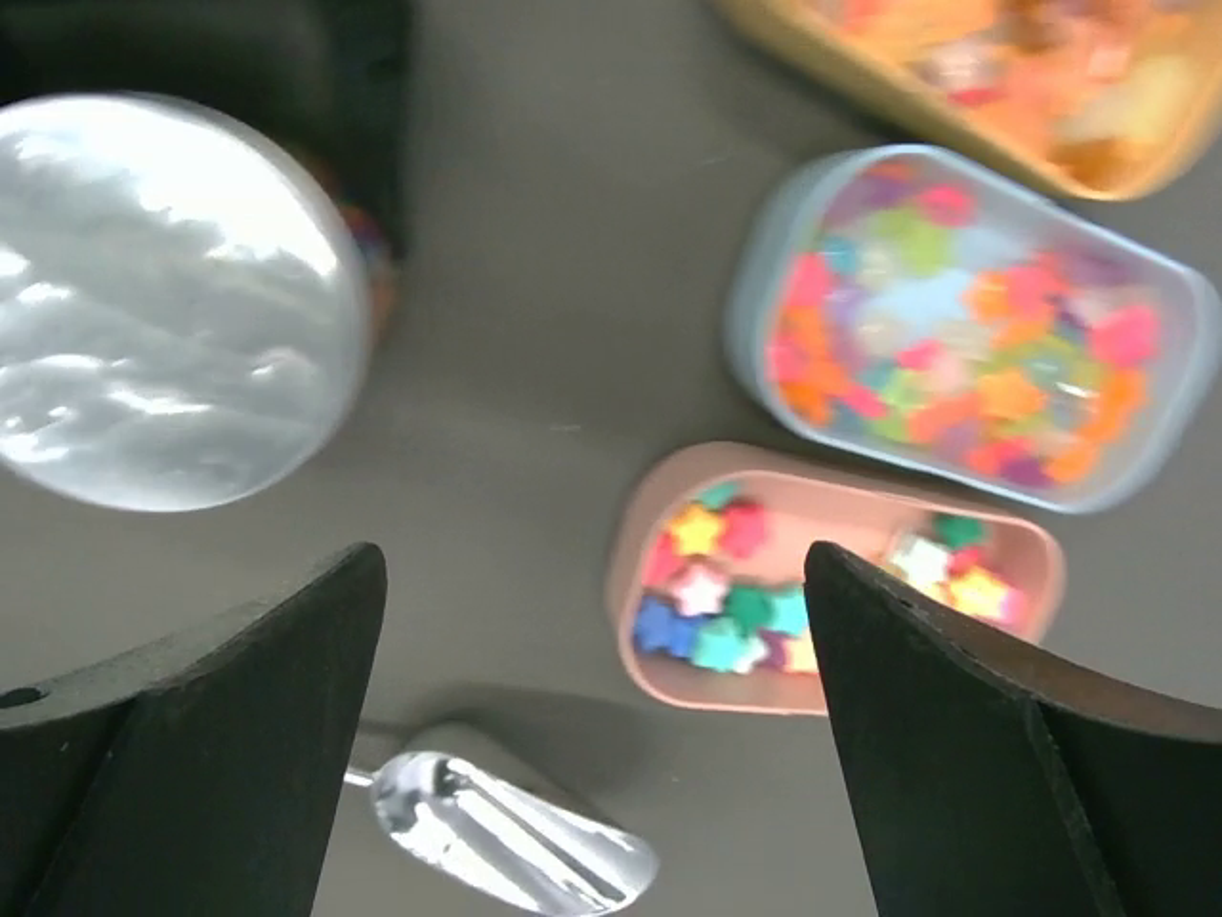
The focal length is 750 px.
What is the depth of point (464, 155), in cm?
24.7
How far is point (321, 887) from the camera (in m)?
0.34
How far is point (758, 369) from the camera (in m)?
0.26
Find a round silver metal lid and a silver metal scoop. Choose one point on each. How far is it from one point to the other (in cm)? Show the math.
Round silver metal lid: pixel (184, 291), depth ≈ 14.9 cm
Silver metal scoop: pixel (520, 841), depth ≈ 29.6 cm
Offset across the image ≈ 19.1 cm
Depth offset = 29.6 − 14.9 = 14.7 cm
Straight-line distance = √(offset across the image² + depth offset²) = √(19.1² + 14.7²) = 24.1 cm
